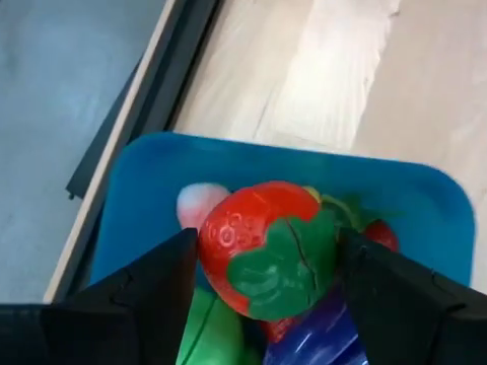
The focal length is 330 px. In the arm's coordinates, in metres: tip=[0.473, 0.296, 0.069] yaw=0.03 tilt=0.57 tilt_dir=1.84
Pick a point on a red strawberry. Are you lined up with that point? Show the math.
Red strawberry: at (262, 258)
Going straight down, the gripper lands at: (269, 243)
Offset right in the image ≈ -0.001 m
Offset up in the image ≈ -0.005 m
Image right, in the arm's axes = (cos(yaw), sin(yaw)) = (cos(0.03), sin(0.03)) = (1.000, 0.030)
Image up, in the arm's axes = (-sin(yaw), cos(yaw)) = (-0.030, 1.000)
Move = offset right · image right + offset up · image up = -0.001 · (1.000, 0.030) + (-0.005) · (-0.030, 1.000) = (-0.001, -0.005) m
Goal = tip + move = (0.473, 0.296) + (-0.001, -0.005) = (0.472, 0.291) m
Length of the move = √((-0.001)² + (-0.005)²) = 0.005 m
Lined up (within 0.02 m)? 0.005 < 0.02, so yes
